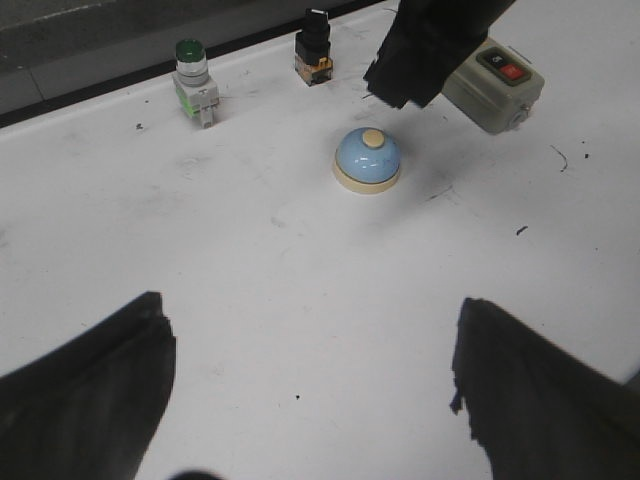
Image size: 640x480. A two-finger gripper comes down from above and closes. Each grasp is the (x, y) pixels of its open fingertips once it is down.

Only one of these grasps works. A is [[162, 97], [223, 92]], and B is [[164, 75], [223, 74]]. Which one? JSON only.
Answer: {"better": "B", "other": "misses"}

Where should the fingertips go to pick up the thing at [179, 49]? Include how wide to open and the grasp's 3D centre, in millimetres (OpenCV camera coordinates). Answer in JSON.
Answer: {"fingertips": [[165, 77], [220, 72]], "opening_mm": 49, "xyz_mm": [-116, -130, 447]}

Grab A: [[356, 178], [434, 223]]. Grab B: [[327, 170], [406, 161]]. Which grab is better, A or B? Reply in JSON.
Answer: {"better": "B", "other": "finger_hits_object"}

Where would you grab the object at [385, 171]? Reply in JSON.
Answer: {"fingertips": [[330, 143], [401, 188]]}

